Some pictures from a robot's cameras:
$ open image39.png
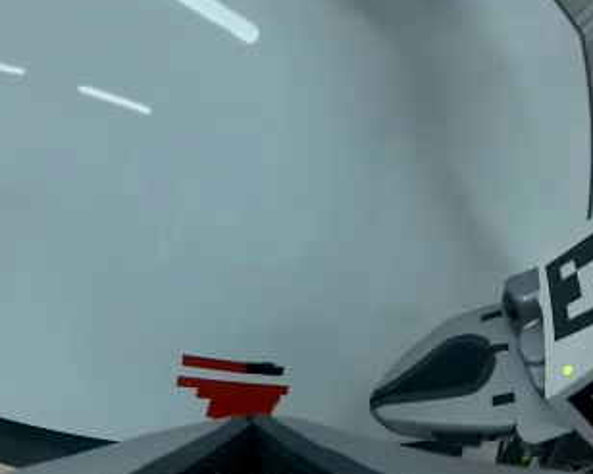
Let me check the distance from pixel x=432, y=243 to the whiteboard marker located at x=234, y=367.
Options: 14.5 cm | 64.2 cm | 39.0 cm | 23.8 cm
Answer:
23.8 cm
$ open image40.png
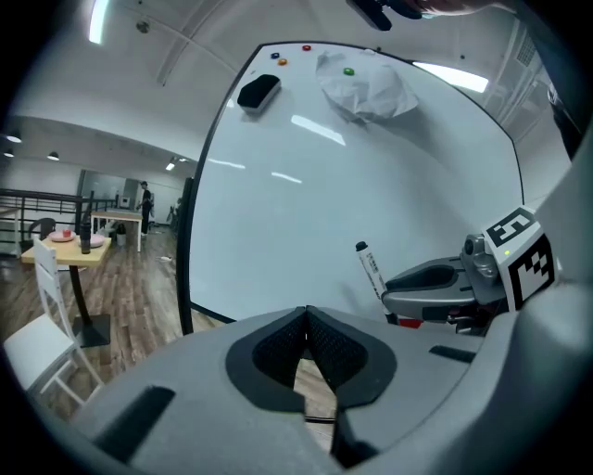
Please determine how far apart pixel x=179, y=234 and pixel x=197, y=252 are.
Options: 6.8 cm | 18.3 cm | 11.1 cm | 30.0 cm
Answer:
6.8 cm
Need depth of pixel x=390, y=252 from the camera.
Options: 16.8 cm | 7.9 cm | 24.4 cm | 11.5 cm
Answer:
24.4 cm
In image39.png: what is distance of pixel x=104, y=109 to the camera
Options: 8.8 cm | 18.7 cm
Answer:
18.7 cm
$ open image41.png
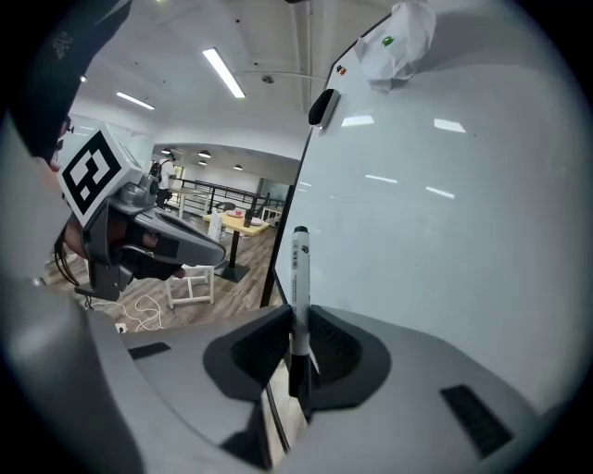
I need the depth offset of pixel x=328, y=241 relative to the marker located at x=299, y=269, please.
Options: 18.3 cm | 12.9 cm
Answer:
12.9 cm
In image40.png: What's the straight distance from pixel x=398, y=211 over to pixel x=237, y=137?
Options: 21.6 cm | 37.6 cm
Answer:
37.6 cm
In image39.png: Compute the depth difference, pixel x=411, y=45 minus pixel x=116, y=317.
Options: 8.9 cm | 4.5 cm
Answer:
8.9 cm
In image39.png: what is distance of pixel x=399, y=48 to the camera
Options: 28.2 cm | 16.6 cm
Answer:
28.2 cm
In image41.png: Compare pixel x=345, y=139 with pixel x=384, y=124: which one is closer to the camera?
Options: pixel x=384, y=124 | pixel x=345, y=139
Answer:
pixel x=384, y=124
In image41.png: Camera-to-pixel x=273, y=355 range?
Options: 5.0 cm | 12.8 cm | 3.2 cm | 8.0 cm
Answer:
8.0 cm
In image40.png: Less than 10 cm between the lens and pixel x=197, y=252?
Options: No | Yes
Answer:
No
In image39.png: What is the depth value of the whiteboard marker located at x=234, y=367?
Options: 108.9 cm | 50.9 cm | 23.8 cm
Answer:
23.8 cm
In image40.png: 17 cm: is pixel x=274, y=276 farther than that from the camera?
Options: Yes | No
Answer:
Yes
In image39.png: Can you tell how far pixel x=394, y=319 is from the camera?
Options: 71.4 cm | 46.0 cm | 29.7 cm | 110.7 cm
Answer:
29.7 cm
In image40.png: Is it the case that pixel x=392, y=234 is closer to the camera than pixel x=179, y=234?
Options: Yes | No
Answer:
Yes
